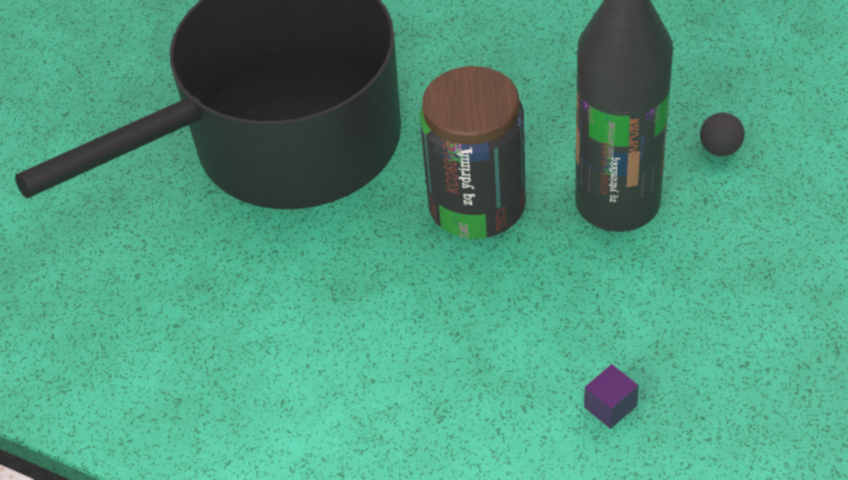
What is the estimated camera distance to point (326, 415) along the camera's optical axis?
123.3 cm

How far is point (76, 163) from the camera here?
124.6 cm

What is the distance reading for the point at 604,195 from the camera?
130.1 cm

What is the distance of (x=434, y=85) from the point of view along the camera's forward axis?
4.171ft

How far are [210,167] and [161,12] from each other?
25.4 cm

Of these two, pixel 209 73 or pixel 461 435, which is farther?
pixel 209 73

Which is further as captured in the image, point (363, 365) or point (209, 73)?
point (209, 73)

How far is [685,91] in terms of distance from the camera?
143.6cm

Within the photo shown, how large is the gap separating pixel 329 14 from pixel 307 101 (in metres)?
0.09

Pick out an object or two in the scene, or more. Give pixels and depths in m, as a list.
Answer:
- pot (269,83): 1.475 m
- ball (722,134): 1.352 m

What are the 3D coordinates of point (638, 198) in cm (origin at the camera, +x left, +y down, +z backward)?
(-18.3, -3.5, -130.3)

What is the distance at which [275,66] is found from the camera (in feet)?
4.89

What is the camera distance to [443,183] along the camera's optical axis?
128.9 centimetres

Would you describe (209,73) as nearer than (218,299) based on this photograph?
No

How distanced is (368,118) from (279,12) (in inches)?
7.19

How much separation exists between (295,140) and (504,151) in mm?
183

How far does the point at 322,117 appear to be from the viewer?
129.1cm

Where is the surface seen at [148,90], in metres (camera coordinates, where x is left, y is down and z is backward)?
(0.269, -0.146, -1.486)
